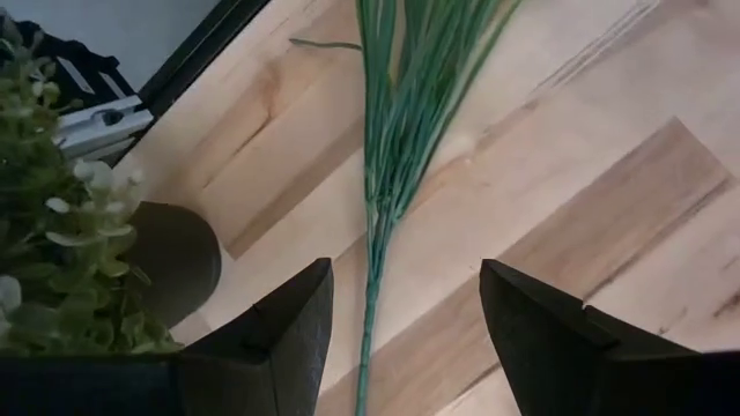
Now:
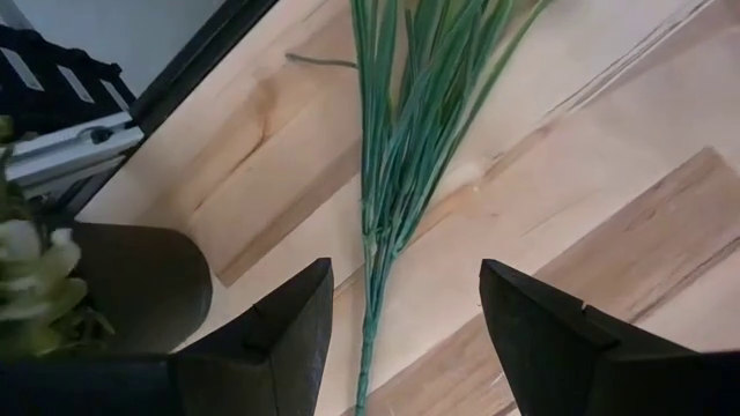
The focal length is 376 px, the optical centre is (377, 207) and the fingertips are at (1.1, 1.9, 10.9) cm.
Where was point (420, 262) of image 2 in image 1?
[419, 228]
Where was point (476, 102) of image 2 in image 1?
[468, 79]
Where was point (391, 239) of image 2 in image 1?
[391, 208]
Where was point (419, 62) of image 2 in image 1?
[415, 43]
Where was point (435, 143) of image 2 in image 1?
[431, 116]
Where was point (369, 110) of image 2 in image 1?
[372, 84]
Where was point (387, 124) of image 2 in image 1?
[388, 98]
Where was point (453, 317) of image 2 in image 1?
[450, 278]
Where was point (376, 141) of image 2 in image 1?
[377, 114]
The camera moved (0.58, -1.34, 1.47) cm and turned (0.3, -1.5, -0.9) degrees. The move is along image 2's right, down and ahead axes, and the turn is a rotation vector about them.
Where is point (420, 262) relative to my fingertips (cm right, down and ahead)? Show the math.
Match in image 1: (419, 228)
Lens distortion: small
Without the rotation = (419, 228) rotated by (-0.3, 1.5, 0.9) degrees = (429, 231)
Parallax in y = 231 − 262 = -31 px
Pixels from centre = 231 − 207 = 24 px
Depth = (focal length × move down − pixels from centre × move ahead) ÷ parallax = (376 × (-1.34) − 24 × 1.47) ÷ (-31) = (-503.84 − 35.28) ÷ (-31) = -539.12 ÷ (-31) = 17.4 cm
Right of the camera = (x − centre x) × depth ÷ focal length = (420 − 377) × 17.4 ÷ 376 = 2.0 cm
Down from the camera = (y − centre y) × depth ÷ focal length = (262 − 207) × 17.4 ÷ 376 = 2.5 cm
From the fingertips = (right, down, depth) − fingertips = (2.0, 2.5, 17.4) − (1.1, 1.9, 10.9) = (0.9, 0.6, 6.5) cm
Between the fingers? no
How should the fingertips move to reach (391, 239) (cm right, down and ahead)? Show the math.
Match in image 1: (391, 208)
Lens distortion: small
Without the rotation = (391, 208) rotated by (-0.3, 1.5, 0.9) degrees = (401, 210)
Parallax in y = 210 − 239 = -29 px
Pixels from centre = 210 − 207 = 3 px
Depth = (focal length × move down − pixels from centre × move ahead) ÷ parallax = (376 × (-1.34) − 3 × 1.47) ÷ (-29) = (-503.84 − 4.41) ÷ (-29) = -508.25 ÷ (-29) = 17.5 cm
Right of the camera = (x − centre x) × depth ÷ focal length = (391 − 377) × 17.5 ÷ 376 = 0.7 cm
Down from the camera = (y − centre y) × depth ÷ focal length = (239 − 207) × 17.5 ÷ 376 = 1.5 cm
From the fingertips = (right, down, depth) − fingertips = (0.7, 1.5, 17.5) − (1.1, 1.9, 10.9) = (-0.4, -0.4, 6.6) cm
Between the fingers? no
